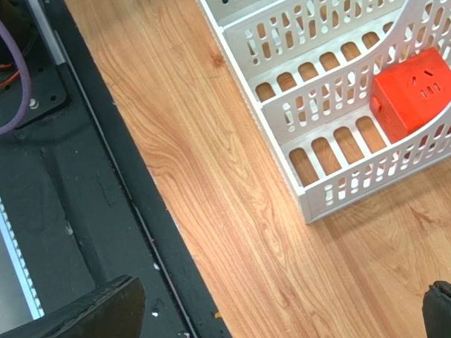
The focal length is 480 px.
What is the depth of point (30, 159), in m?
0.491
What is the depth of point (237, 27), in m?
0.407
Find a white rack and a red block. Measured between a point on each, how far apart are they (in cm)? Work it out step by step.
White rack: at (312, 30), depth ≈ 47.4 cm
Red block: at (415, 86), depth ≈ 39.7 cm
Gap in the image plane ≈ 11.3 cm
Depth gap = 47.4 − 39.7 = 7.7 cm
Distance = √(gap in the image plane² + depth gap²) = √(11.3² + 7.7²) = 13.7 cm
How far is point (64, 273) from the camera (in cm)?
45.9
